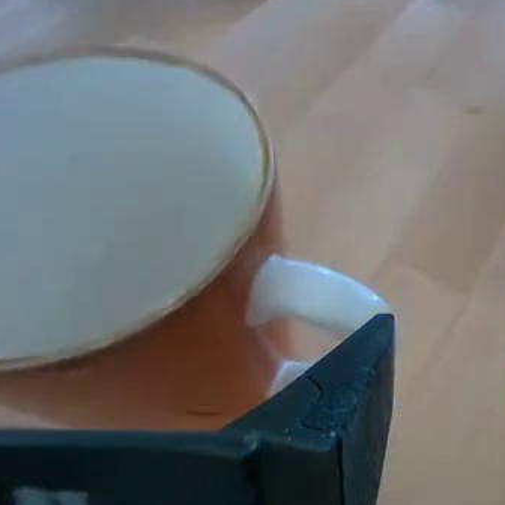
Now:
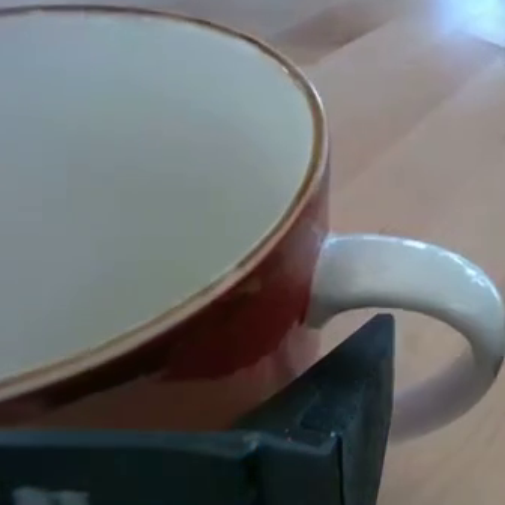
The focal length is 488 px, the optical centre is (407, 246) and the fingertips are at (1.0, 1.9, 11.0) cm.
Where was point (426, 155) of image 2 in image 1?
[348, 104]
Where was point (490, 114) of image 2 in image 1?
[409, 58]
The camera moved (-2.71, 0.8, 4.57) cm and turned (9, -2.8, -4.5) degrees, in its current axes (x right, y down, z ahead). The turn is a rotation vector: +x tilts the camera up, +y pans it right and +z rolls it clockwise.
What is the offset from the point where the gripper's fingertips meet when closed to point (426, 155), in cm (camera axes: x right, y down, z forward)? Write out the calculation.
Match in image 1: (348, 104)
Lens distortion: small
With the camera's turn undone = (348, 104) rotated by (-9, 2.8, 4.5) degrees = (382, 181)
Disparity in x = 382 - 426 = -44 px
Pixels from centre = 382 - 407 = -25 px
Depth = (focal length · move right - pixels from centre · move ahead) / disparity = (488 · (-2.71) - (-25) · 4.57) / (-44) = (-1322.48 - (-114.25)) / (-44) = -1208.23 / (-44) = 27.5 cm
Right of the camera = (x - centre x) · depth / focal length = (426 - 407) · 27.5 / 488 = 1.1 cm
Down from the camera = (y - centre y) · depth / focal length = (155 - 246) · 27.5 / 488 = -5.1 cm
From the fingertips = (right, down, depth) - fingertips = (1.1, -5.1, 27.5) - (1.0, 1.9, 11.0) = (0.1, -7.0, 16.5) cm
Would the fingertips close on that exact spot? no
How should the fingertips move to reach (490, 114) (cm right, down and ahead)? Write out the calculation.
Match in image 1: (409, 58)
Lens distortion: small
With the camera's turn undone = (409, 58) rotated by (-9, 2.8, 4.5) degrees = (443, 143)
Disparity in x = 443 - 490 = -47 px
Pixels from centre = 443 - 407 = 36 px
Depth = (focal length · move right - pixels from centre · move ahead) / disparity = (488 · (-2.71) - 36 · 4.57) / (-47) = (-1322.48 - 164.52) / (-47) = -1487 / (-47) = 31.6 cm
Right of the camera = (x - centre x) · depth / focal length = (490 - 407) · 31.6 / 488 = 5.4 cm
Down from the camera = (y - centre y) · depth / focal length = (114 - 246) · 31.6 / 488 = -8.5 cm
From the fingertips = (right, down, depth) - fingertips = (5.4, -8.5, 31.6) - (1.0, 1.9, 11.0) = (4.4, -10.4, 20.6) cm
Would the fingertips close on that exact spot? no
